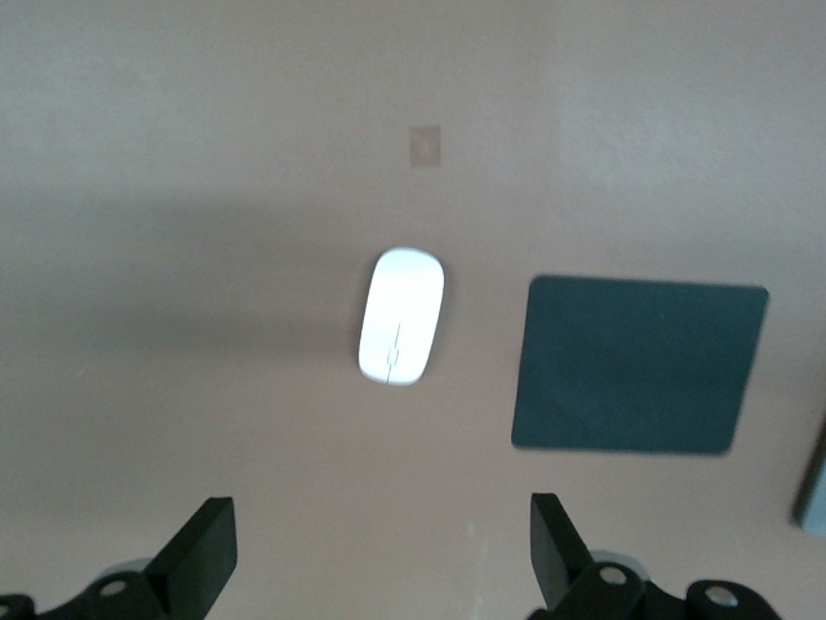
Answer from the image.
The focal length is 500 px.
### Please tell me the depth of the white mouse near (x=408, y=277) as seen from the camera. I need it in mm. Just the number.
401

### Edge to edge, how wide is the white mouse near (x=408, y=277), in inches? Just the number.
2.3

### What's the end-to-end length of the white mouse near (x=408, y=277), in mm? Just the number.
115

